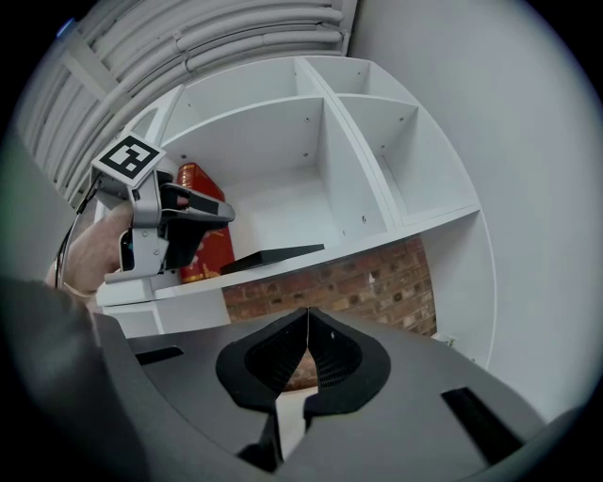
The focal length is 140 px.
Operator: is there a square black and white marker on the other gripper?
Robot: Yes, there's one mounted on top of it.
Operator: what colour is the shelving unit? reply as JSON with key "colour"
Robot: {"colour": "white"}
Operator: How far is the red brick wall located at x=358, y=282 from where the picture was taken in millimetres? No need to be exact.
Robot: 473 mm
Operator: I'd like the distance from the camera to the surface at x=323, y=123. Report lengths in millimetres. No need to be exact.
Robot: 278 mm
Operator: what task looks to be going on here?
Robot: placing or removing items on a shelf
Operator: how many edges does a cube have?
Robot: A cube has 12 edges.
